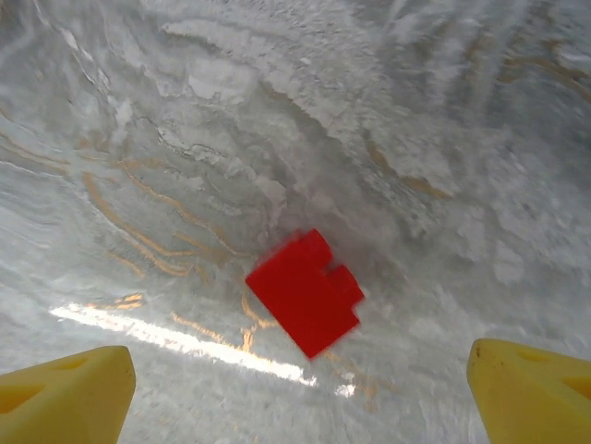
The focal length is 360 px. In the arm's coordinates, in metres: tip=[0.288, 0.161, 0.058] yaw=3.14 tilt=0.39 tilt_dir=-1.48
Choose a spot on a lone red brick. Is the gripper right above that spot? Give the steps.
Lone red brick: at (305, 293)
Going straight down, the gripper lands at: (302, 337)
Gap right in the image ≈ 0.001 m
Gap up in the image ≈ 0.013 m
Image right, in the arm's axes = (cos(yaw), sin(yaw)) = (cos(3.14), sin(3.14)) = (-1.000, 0.002)
Image up, in the arm's axes = (-sin(yaw), cos(yaw)) = (-0.002, -1.000)
Move = gap right × image right + gap up × image up = 0.001 × (-1.000, 0.002) + 0.013 × (-0.002, -1.000) = (-0.001, -0.013) m
Target = tip + move = (0.288, 0.161) + (-0.001, -0.013) = (0.287, 0.148) m
Distance to move = √((-0.001)² + (-0.013)²) = 0.013 m
Lined up (within 0.02 m)? 0.013 < 0.02, so yes
